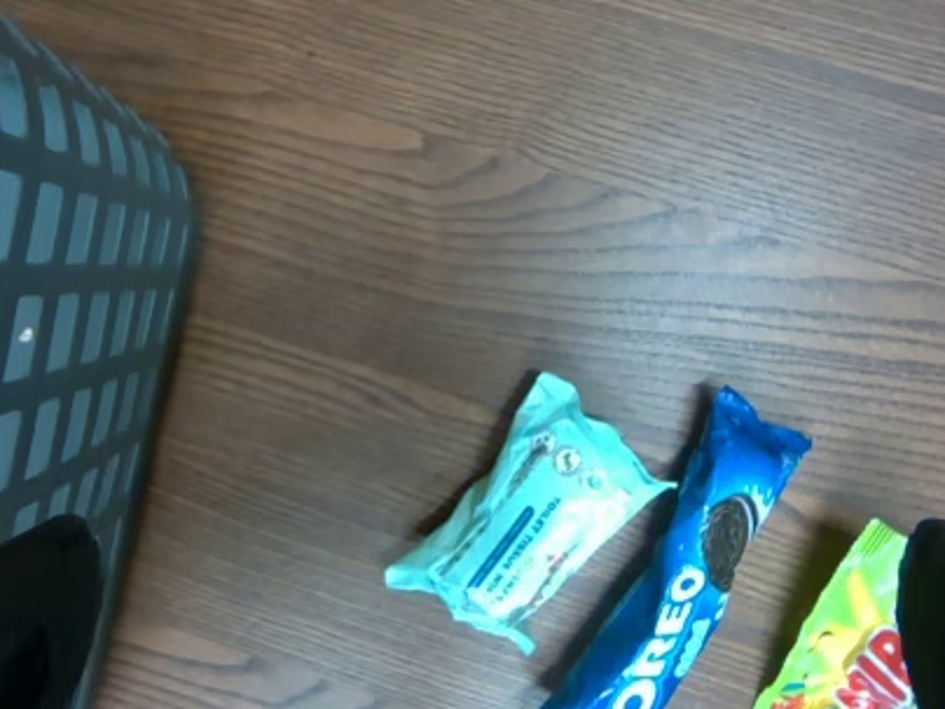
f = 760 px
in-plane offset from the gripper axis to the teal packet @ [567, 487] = Right: 1.4 inches, then down: 6.6 inches
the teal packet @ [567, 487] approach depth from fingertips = 8.3 inches
